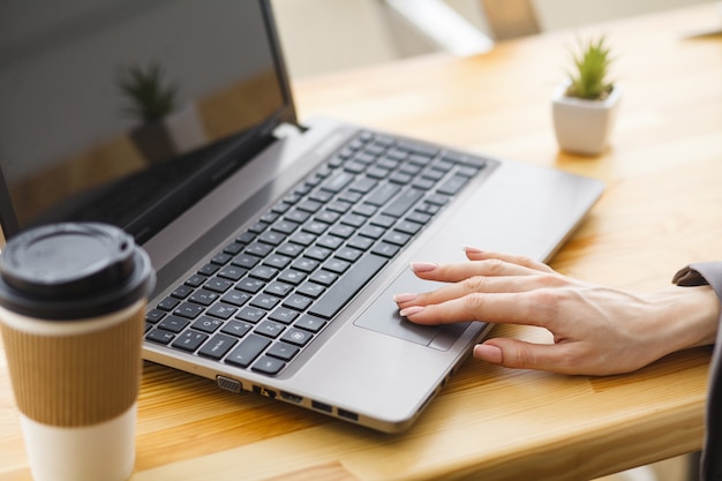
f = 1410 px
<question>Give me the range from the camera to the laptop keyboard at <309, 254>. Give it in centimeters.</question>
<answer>111.9 cm</answer>
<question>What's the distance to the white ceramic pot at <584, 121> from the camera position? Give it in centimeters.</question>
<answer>131.9 cm</answer>
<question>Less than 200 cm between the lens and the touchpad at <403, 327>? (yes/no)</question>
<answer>yes</answer>
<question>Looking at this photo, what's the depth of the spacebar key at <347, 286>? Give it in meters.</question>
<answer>1.080 m</answer>
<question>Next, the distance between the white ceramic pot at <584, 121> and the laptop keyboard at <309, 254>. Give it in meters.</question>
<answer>0.342 m</answer>
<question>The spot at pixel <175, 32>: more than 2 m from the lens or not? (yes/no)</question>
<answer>no</answer>
